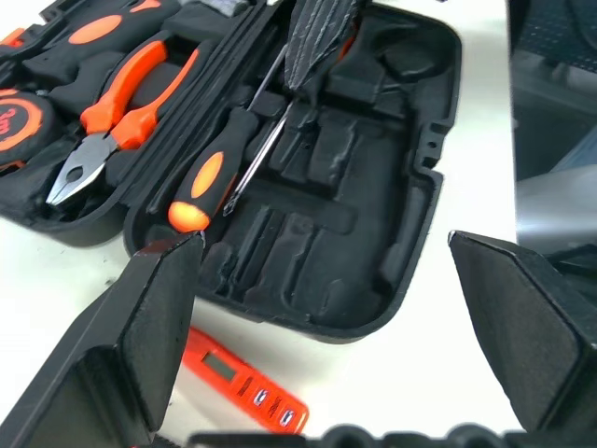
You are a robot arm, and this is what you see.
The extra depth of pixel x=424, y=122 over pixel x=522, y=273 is 14.8 cm.
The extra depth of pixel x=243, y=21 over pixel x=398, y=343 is 8.4 cm.
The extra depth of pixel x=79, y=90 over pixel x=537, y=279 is 16.0 cm.
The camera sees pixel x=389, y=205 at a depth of 21.3 cm.
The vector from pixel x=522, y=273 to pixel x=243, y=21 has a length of 25.8 cm.
